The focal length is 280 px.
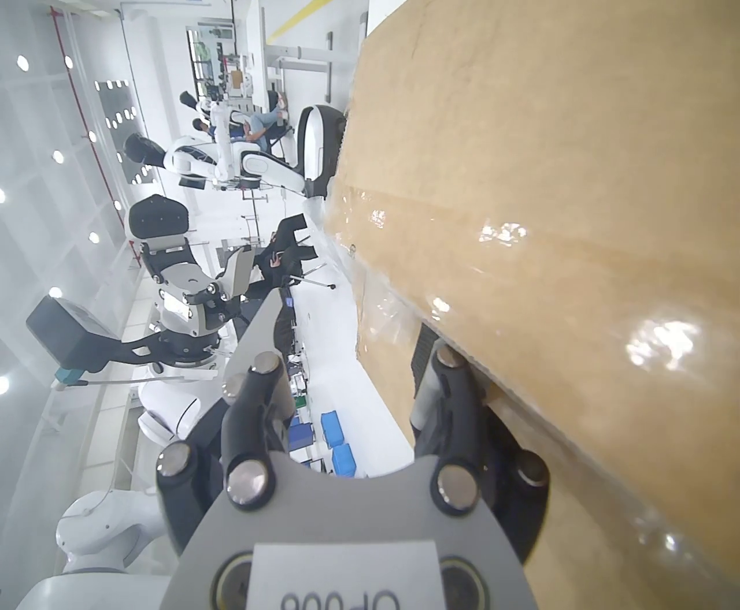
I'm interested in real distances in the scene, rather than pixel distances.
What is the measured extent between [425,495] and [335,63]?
2718mm

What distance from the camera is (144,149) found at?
1644mm

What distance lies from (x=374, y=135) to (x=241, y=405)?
0.140 m

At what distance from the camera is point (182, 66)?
5023 millimetres

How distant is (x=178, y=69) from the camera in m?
5.027

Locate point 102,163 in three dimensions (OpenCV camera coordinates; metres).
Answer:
(-5.538, -2.801, 5.558)

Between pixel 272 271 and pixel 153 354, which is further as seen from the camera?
pixel 272 271

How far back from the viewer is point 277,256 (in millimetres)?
2383

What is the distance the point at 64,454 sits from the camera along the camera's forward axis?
405.3cm

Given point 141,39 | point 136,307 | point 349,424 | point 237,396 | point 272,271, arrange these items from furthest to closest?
1. point 136,307
2. point 141,39
3. point 349,424
4. point 272,271
5. point 237,396

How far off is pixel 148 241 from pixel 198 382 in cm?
15.7

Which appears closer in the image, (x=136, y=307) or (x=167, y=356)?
(x=167, y=356)

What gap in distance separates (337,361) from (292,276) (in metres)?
1.225

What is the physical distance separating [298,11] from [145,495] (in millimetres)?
3904

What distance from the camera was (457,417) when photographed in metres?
0.072

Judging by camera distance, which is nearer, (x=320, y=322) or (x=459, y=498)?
(x=459, y=498)

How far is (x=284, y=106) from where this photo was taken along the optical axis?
393.5 cm

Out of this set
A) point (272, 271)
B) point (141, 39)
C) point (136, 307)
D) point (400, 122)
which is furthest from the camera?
point (136, 307)

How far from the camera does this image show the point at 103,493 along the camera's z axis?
445mm

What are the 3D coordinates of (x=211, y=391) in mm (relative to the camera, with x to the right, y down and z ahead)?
(-172, 114, 315)

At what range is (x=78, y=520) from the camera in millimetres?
398

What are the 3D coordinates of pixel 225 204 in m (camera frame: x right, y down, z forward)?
(-2.977, -1.951, 6.011)

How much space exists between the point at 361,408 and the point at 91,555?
8.312 feet
